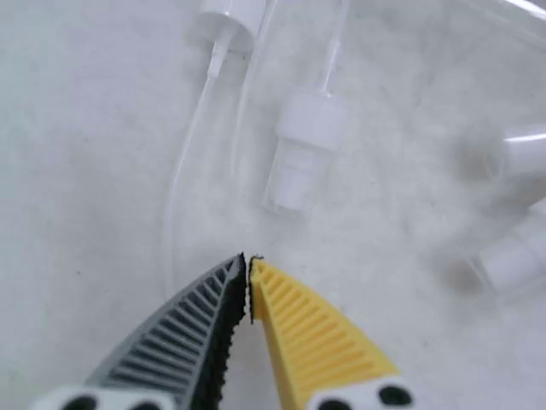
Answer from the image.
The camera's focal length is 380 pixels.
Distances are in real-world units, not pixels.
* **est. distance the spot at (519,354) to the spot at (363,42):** 12 centimetres
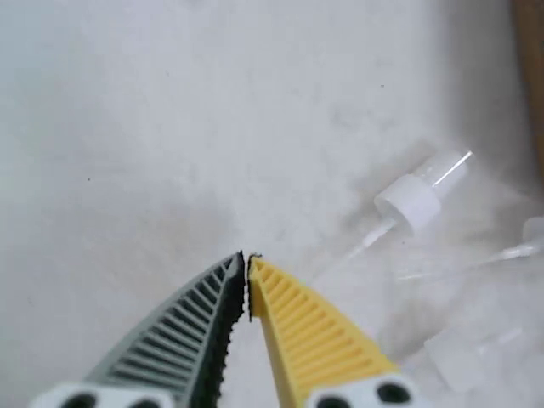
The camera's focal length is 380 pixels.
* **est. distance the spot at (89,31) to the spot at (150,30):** 3 centimetres
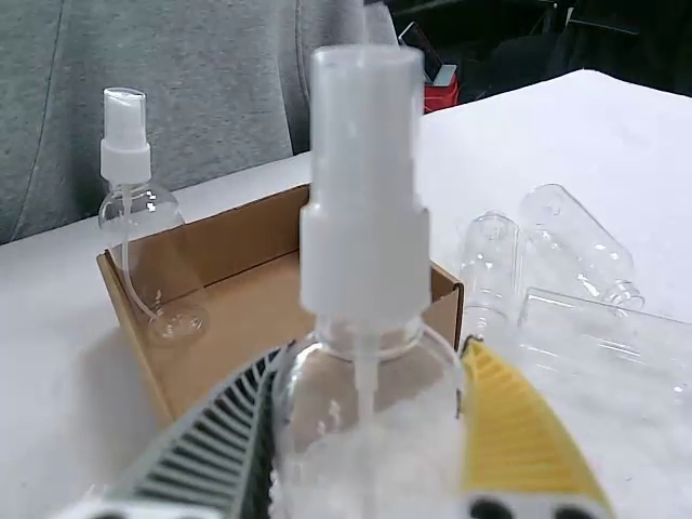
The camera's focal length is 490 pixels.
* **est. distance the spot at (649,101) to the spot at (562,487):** 60 centimetres
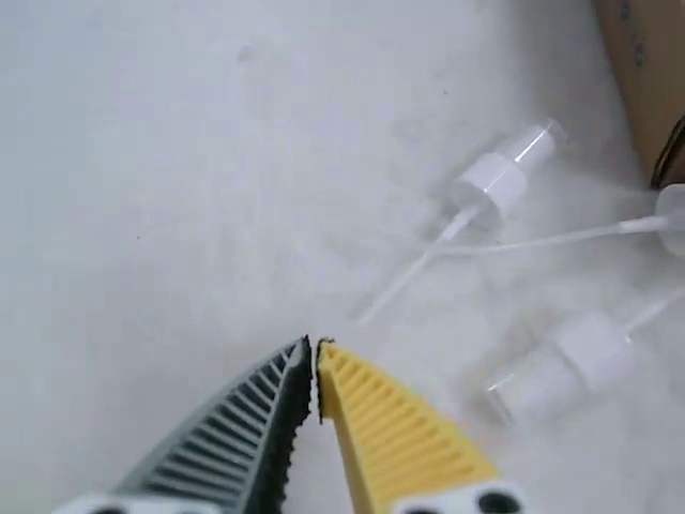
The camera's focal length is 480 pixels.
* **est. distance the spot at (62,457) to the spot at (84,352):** 4 centimetres
